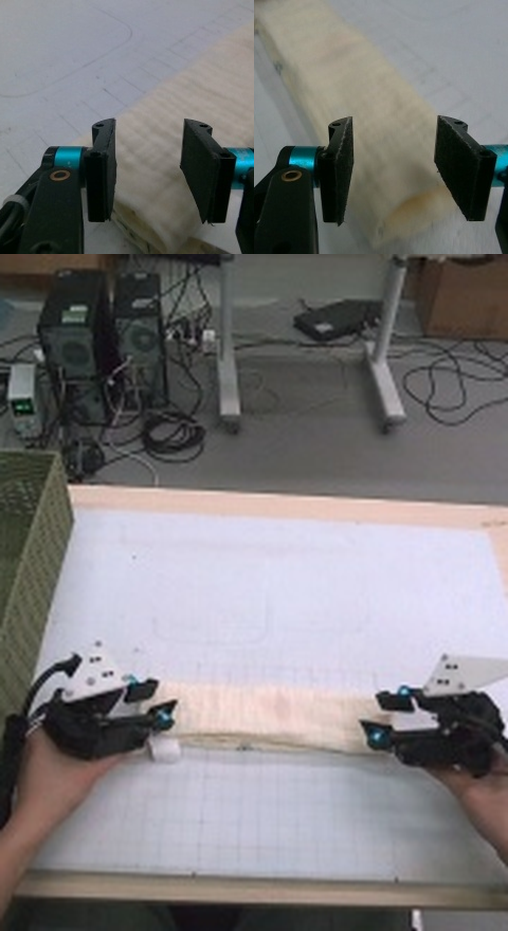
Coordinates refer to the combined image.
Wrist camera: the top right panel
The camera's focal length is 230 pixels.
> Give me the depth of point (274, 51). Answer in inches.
8.2 inches
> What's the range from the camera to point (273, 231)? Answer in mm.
48 millimeters
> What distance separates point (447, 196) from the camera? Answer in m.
0.131 meters
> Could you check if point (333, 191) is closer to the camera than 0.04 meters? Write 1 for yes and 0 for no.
0
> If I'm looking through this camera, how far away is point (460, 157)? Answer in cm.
7.8 centimeters
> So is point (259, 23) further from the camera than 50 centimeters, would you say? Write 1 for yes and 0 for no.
0
